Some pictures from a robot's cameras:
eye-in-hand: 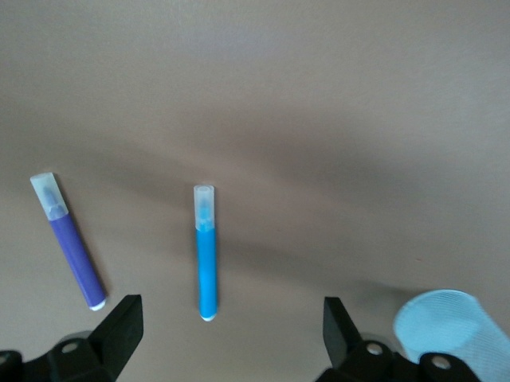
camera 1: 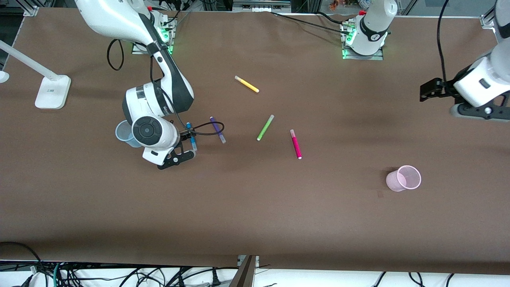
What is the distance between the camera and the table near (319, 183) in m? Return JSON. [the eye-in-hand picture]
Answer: {"estimate_m": 0.243}
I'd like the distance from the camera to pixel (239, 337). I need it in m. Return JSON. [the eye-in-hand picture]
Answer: {"estimate_m": 0.311}
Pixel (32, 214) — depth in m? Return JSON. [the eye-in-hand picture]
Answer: {"estimate_m": 0.257}
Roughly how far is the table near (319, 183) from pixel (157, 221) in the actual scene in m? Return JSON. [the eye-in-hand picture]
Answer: {"estimate_m": 0.137}
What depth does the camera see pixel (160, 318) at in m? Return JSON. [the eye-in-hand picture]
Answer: {"estimate_m": 0.301}
